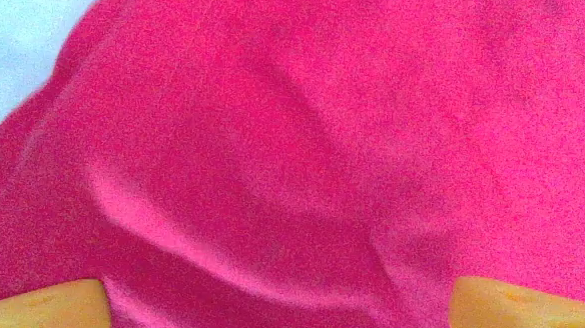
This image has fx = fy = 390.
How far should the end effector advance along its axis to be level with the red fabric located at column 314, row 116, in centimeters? 2.8 centimeters
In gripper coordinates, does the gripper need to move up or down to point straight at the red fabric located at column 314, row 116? up
